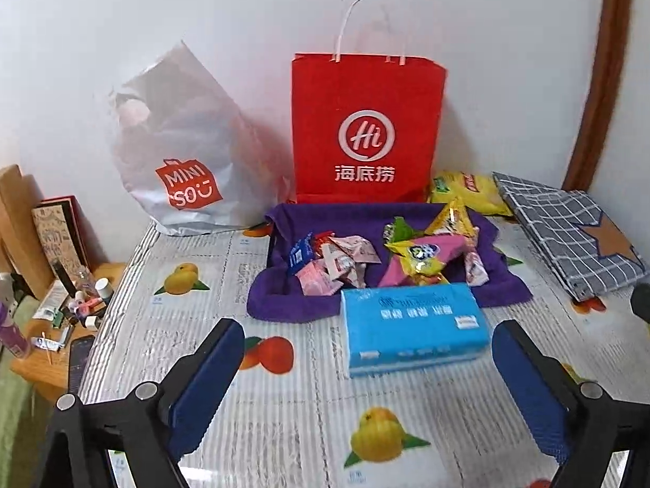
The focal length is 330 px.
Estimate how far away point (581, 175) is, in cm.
69.8
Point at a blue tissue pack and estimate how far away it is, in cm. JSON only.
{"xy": [411, 328], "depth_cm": 32.2}
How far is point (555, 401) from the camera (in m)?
0.065
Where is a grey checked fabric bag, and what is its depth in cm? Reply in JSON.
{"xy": [569, 230], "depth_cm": 56.8}
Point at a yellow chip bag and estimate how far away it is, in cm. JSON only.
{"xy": [471, 193], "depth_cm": 60.4}
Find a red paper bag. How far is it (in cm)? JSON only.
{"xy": [366, 130], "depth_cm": 47.8}
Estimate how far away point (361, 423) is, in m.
0.286
